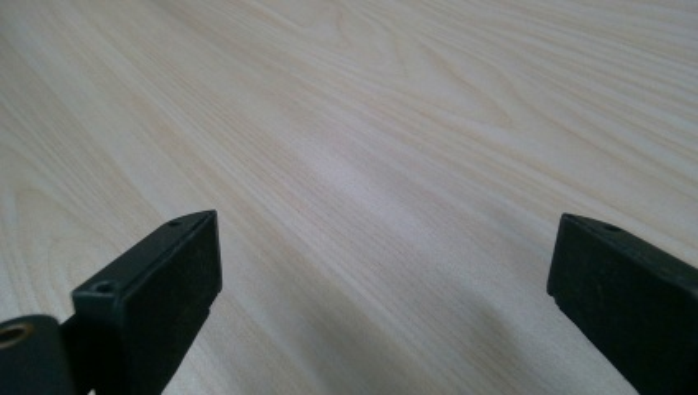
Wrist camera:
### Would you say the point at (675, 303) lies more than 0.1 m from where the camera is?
Nope

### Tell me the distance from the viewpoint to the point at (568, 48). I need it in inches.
7.0 in

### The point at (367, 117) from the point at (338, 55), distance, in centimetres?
4.8 cm

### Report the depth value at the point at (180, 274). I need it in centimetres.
7.3 cm

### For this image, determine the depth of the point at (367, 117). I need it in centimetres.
16.6 cm

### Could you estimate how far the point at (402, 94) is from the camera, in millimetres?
172 mm

